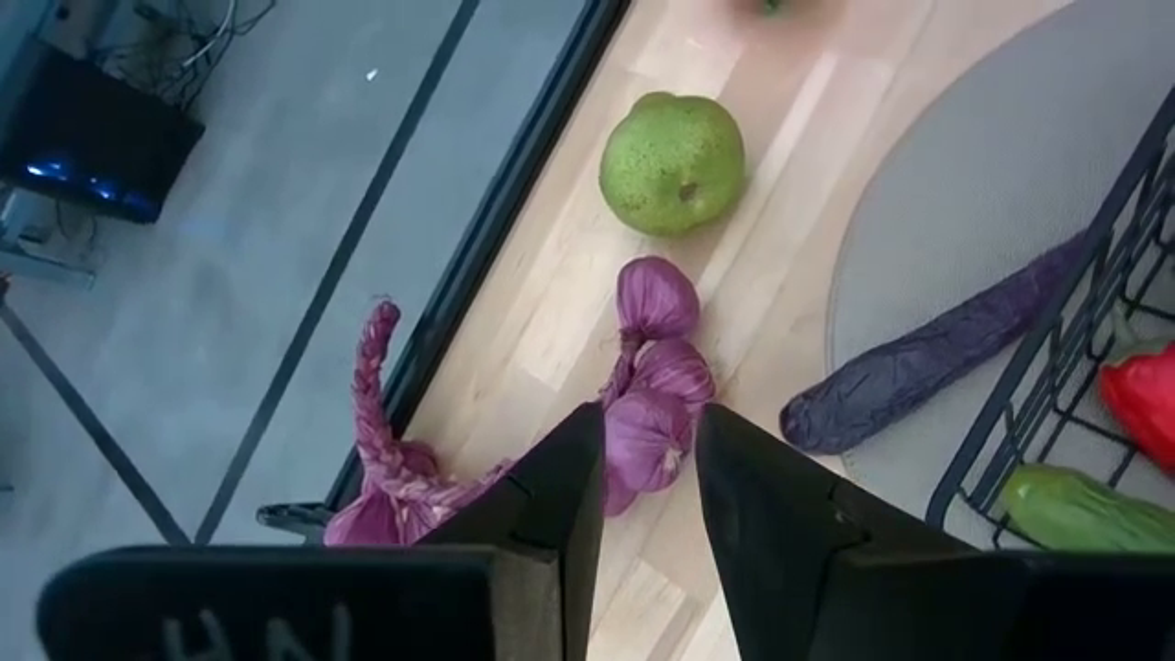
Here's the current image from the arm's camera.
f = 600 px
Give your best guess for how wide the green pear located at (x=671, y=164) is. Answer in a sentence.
Side to side, the width of the green pear located at (x=671, y=164) is about 80 millimeters.
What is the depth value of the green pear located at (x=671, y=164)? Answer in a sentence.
The green pear located at (x=671, y=164) lies at roughly 312 millimeters from the camera.
